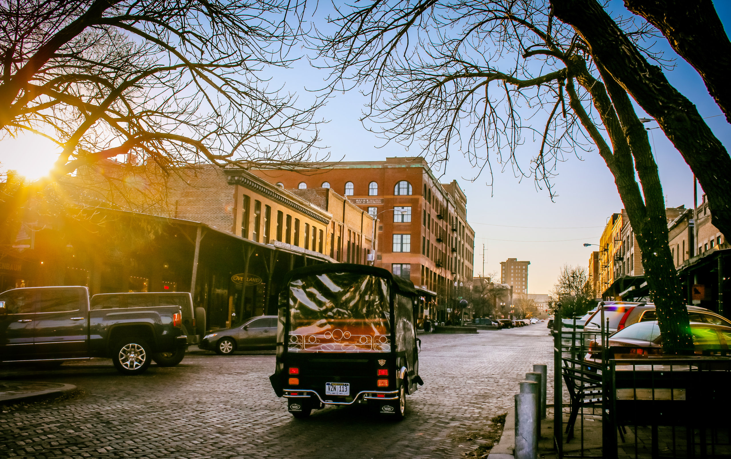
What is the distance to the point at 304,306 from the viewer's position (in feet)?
30.4

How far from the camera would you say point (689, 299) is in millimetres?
29359

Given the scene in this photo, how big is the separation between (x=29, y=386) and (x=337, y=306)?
6.26 meters

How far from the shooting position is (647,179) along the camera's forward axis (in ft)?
26.8

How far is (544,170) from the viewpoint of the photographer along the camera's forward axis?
34.0 ft

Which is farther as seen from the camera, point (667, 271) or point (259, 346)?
point (259, 346)

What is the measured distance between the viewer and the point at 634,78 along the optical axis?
554 cm

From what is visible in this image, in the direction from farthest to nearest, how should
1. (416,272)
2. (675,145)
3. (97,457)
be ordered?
(416,272) > (97,457) > (675,145)

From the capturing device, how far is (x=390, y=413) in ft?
30.6

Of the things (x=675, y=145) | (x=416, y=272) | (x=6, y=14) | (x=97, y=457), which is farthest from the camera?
(x=416, y=272)

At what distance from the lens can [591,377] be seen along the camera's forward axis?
19.9ft

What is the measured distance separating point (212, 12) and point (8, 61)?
3228 millimetres

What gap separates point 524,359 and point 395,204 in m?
52.8

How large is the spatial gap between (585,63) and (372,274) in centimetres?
449

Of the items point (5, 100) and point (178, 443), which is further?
point (5, 100)

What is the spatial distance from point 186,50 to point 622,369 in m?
7.60

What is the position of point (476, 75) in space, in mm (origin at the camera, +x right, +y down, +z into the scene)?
(1708, -2380, 9500)

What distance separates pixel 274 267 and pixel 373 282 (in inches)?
969

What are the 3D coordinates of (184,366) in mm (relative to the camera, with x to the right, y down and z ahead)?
(-4957, 3746, 16891)

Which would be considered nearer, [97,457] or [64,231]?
[97,457]

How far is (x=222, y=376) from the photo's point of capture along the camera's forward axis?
14.2 meters

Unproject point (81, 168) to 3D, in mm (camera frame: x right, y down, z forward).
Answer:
(-7009, -1517, 15203)

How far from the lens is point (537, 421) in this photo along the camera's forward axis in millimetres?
6227
